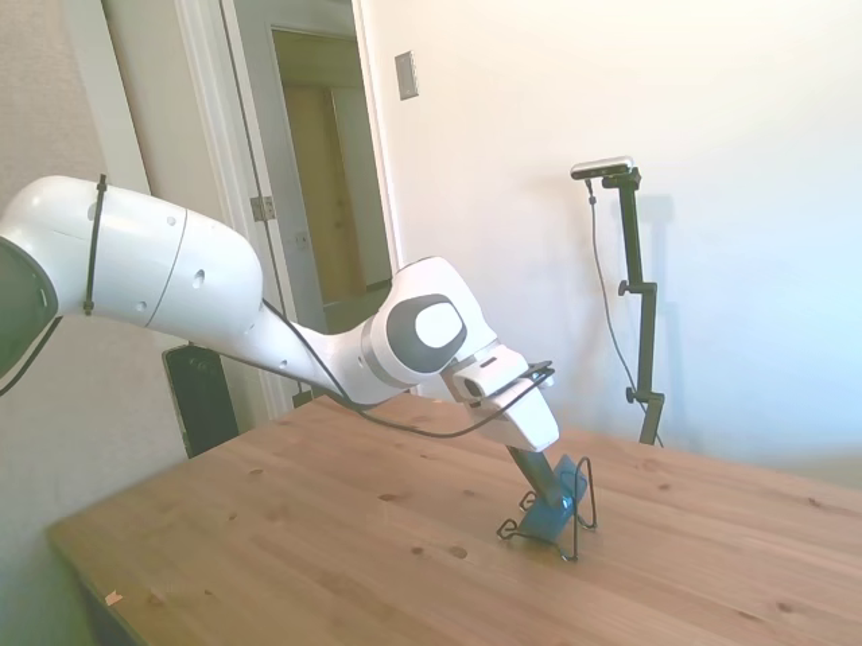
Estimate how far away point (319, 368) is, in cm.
61.4
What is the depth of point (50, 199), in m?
0.38
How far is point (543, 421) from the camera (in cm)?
57.4
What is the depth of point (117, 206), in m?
0.40
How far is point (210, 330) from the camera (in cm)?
46.0
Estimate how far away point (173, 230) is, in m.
0.42
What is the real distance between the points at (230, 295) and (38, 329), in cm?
13.4
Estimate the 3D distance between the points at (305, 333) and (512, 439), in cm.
27.3
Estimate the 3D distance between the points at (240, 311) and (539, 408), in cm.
32.4
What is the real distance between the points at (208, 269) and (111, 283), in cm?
6.9
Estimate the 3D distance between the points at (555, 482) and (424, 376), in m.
0.23
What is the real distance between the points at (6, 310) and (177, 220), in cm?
13.8
